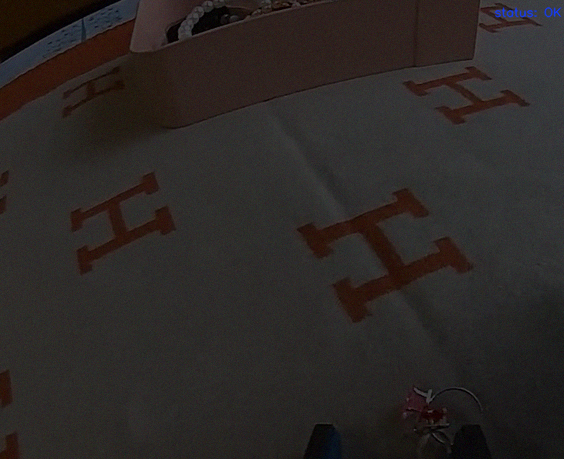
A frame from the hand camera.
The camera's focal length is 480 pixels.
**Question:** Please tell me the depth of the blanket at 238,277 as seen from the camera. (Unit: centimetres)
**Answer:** ~16.6 centimeters

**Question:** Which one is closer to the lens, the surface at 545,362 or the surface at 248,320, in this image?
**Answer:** the surface at 545,362

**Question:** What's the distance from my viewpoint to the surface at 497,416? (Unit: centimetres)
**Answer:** ~11.5 centimeters

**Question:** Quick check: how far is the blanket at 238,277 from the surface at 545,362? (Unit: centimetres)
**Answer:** ~10.6 centimeters

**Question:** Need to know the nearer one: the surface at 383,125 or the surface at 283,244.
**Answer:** the surface at 283,244

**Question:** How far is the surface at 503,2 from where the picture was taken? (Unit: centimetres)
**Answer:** ~29.7 centimeters

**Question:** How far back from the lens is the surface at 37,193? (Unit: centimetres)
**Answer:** ~23.4 centimeters

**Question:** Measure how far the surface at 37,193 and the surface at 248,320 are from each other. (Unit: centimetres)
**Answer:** ~15.6 centimeters

